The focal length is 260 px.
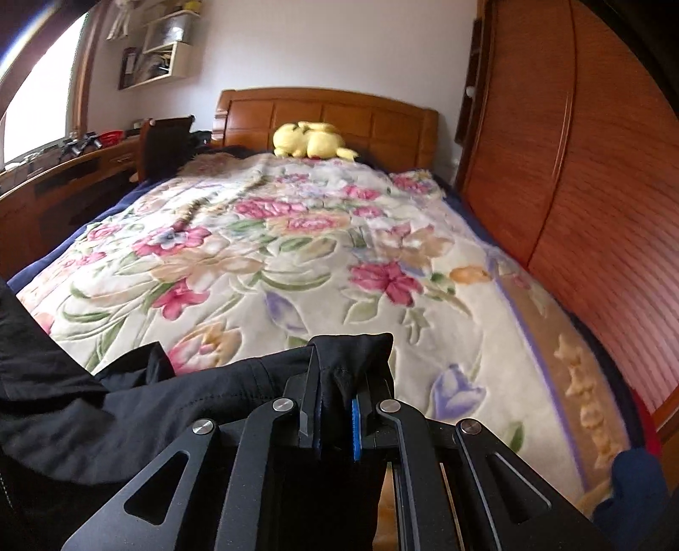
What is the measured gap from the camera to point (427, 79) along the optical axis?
1.212 m

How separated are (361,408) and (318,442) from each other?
2.0cm

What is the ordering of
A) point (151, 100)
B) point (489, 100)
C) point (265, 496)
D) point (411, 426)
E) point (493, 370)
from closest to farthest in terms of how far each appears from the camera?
point (265, 496) < point (411, 426) < point (493, 370) < point (489, 100) < point (151, 100)

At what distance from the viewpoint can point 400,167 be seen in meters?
1.471

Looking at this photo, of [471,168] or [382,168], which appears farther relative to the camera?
[382,168]

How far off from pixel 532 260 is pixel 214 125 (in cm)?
181.4

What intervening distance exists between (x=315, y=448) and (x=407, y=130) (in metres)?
1.702

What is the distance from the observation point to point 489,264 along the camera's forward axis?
56.6cm

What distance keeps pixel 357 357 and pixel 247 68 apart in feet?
6.162

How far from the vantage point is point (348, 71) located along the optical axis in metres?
1.219

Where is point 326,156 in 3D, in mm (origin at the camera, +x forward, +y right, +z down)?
(1252, -58, -673)

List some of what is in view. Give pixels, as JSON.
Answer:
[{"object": "black garment", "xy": [127, 406]}]

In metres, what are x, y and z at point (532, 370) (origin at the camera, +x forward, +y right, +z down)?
(0.333, 0.323, 0.141)

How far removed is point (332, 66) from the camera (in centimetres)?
120.0

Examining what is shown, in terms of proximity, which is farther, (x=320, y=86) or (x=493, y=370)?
(x=320, y=86)

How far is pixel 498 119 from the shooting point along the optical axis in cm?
79.9

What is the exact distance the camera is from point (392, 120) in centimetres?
134.6

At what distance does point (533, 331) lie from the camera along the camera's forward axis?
39.3cm
